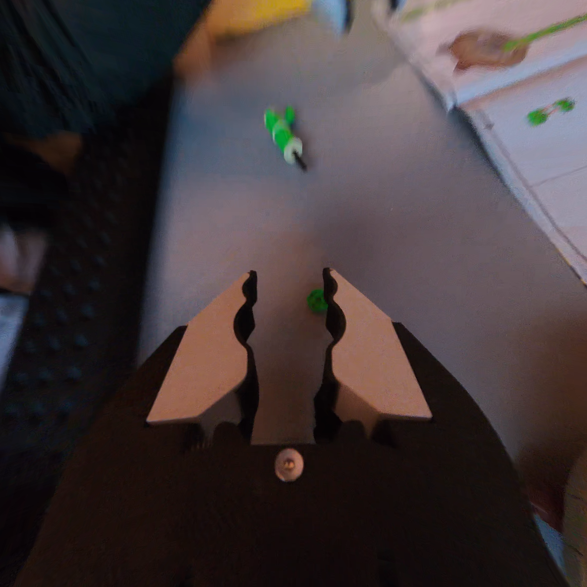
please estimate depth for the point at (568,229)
Roughly 15.9 cm from the viewpoint.
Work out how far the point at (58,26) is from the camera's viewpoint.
It's 19.7 cm away.
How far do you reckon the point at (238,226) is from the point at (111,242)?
About 10.4 cm.
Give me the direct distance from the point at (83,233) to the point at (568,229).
approx 36.5 cm
